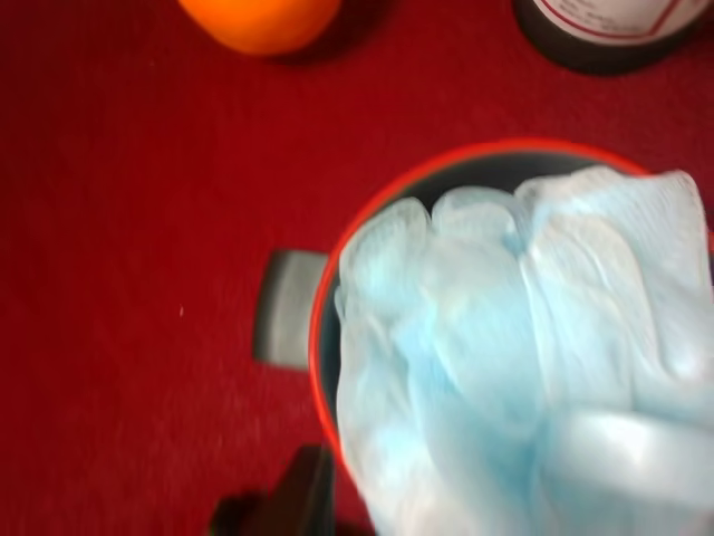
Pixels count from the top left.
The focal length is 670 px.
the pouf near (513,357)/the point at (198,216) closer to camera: the pouf near (513,357)
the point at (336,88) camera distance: 303 millimetres
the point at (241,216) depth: 301 millimetres
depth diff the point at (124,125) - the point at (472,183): 89 millimetres
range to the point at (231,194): 303 millimetres
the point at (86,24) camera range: 319 millimetres
